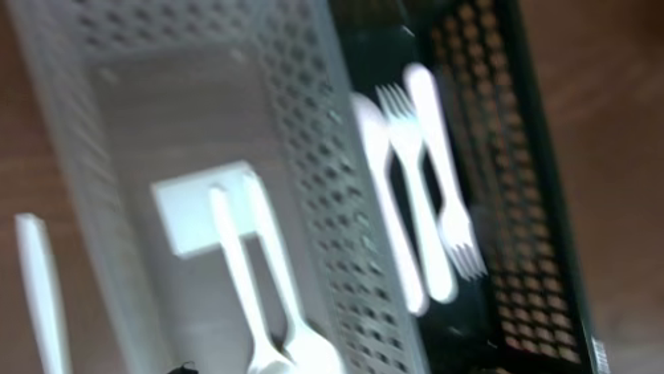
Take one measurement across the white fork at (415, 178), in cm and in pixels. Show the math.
Actual span ≈ 16.1 cm
Edge pixels: (392, 85), (447, 301)
Span in the image = √((447 - 392)² + (301 - 85)²) = 223 px
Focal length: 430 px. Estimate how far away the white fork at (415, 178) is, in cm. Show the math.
Distance = focal length · actual span / span in the image = 430 · 16.1 / 223 = 31.0 cm
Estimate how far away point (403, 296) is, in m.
0.21
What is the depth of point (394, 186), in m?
0.30
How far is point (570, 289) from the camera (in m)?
0.27
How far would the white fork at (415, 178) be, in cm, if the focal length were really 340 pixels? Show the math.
Distance = focal length · actual span / span in the image = 340 · 16.1 / 223 = 24.5 cm
